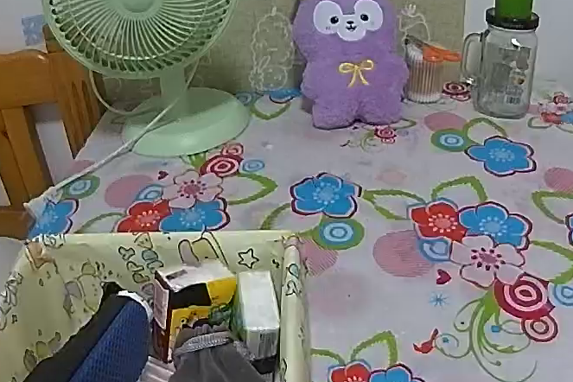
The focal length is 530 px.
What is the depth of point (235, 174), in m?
0.60
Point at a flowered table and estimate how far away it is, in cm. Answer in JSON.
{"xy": [447, 262], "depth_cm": 46.6}
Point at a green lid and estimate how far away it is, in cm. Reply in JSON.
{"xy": [515, 0], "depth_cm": 65.5}
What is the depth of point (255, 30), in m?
0.77
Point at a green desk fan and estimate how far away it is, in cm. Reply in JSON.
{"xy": [149, 11], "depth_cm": 50.2}
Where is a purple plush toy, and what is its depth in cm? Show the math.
Location: (351, 46)
Endpoints: (301, 53), (398, 40)
Span in pixels = √((398 − 301)² + (53 − 40)²) = 98 px
True span ≈ 12.9 cm
Distance = focal length × true span ÷ span in pixels = 530 × 12.9 ÷ 98 = 69.8 cm
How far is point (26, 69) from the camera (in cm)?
68.8
